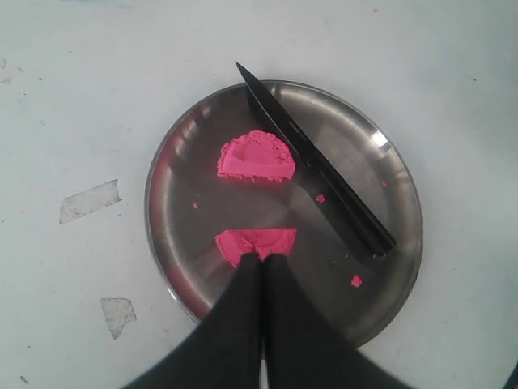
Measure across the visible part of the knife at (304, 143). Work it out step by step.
Physical size ≈ 22.2 cm
Opposite edges: (249, 71), (387, 251)
Size in pixels = √((387 - 249)² + (251 - 71)²) = 227 px
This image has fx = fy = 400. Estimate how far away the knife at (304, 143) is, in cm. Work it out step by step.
Depth = focal length · physical size / size in pixels = 400 · 22.2 / 227 = 39.1 cm
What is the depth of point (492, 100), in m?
0.489
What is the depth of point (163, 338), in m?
0.313
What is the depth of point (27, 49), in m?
0.374
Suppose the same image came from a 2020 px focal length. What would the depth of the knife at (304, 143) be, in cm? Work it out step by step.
Depth = focal length · physical size / size in pixels = 2020 · 22.2 / 227 = 197.6 cm
